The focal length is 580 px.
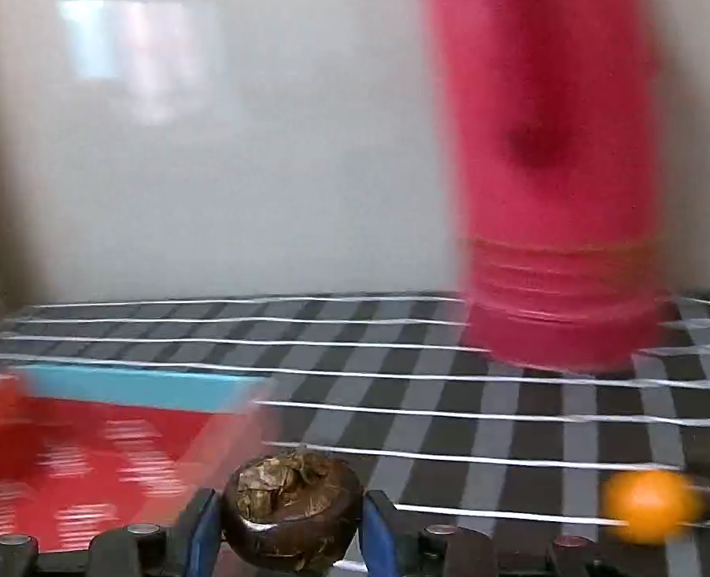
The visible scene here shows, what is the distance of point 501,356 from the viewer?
0.37 meters

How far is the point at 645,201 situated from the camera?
1.058 feet

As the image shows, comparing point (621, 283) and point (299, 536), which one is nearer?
point (299, 536)

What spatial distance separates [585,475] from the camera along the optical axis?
0.25 metres

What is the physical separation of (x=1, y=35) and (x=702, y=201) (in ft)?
2.39

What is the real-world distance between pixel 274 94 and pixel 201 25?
9.8 centimetres

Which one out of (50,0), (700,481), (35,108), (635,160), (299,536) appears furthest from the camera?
(35,108)

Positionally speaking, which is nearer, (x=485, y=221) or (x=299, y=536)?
(x=299, y=536)

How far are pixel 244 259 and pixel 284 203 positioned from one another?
0.232ft

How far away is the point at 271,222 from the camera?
53.4cm

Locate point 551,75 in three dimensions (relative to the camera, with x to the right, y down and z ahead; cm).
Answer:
(10.5, -11.4, 28.7)

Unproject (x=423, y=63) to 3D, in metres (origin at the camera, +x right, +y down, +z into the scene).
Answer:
(0.057, -0.181, 0.447)

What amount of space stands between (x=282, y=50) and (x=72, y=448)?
1.175 feet

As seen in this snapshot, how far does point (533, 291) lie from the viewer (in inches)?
13.42

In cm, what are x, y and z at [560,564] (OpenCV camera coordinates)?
(3.3, 4.1, 7.9)

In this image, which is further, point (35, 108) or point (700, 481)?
point (35, 108)

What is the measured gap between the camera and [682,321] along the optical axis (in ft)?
1.24

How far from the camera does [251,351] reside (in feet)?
1.44

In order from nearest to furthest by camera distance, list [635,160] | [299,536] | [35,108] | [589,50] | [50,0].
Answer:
[299,536], [589,50], [635,160], [50,0], [35,108]

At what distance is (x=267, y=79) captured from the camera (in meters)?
0.49

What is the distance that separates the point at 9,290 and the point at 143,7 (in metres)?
0.40

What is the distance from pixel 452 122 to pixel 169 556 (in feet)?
1.03

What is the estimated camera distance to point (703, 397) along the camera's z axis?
28.8cm
